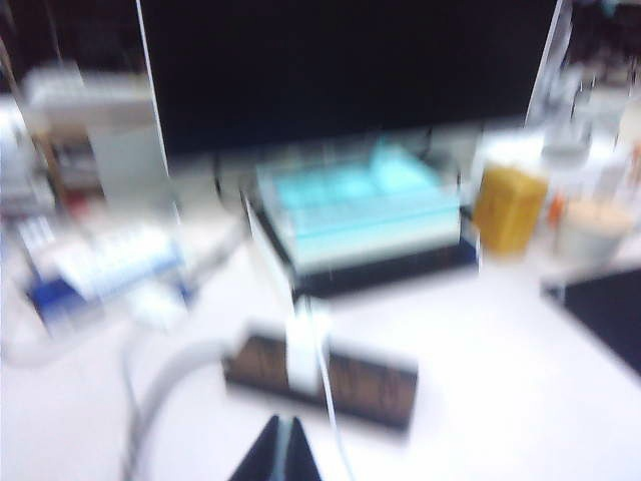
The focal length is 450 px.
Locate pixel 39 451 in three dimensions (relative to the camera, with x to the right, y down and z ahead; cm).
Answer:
(-26.8, 19.4, 42.1)

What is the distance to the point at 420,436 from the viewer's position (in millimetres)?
454

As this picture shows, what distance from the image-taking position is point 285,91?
52.6 centimetres

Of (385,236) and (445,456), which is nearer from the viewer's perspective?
(445,456)

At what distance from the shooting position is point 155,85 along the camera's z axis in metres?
0.47

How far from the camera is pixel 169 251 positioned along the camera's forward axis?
2.169 feet

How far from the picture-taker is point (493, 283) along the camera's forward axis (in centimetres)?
66.5

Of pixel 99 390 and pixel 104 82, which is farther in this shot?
pixel 104 82

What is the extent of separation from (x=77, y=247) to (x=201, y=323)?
0.27 meters

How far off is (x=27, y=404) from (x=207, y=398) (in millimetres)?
180

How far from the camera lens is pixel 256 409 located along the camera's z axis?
471mm

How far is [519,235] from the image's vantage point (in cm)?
68.1

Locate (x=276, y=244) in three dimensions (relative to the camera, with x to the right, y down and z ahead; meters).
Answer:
(-0.074, 0.003, 0.641)

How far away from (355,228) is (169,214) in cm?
34.7

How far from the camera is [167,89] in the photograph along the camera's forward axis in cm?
47.5

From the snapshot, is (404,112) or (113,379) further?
(404,112)

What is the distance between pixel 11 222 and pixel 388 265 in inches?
23.43
